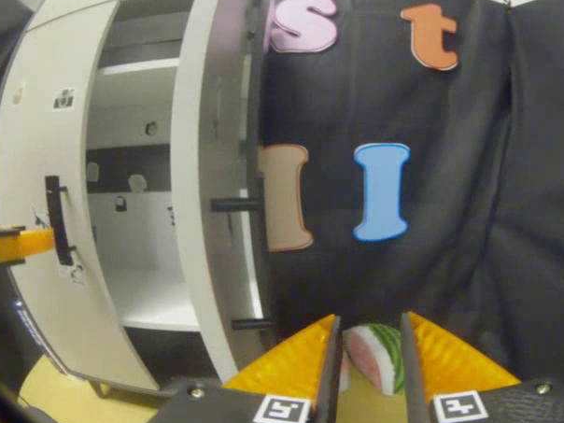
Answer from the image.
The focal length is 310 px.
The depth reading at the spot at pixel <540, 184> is 49.3 centimeters.
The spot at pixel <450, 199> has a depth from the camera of 65.3 centimeters.
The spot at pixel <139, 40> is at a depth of 54.3 centimeters.
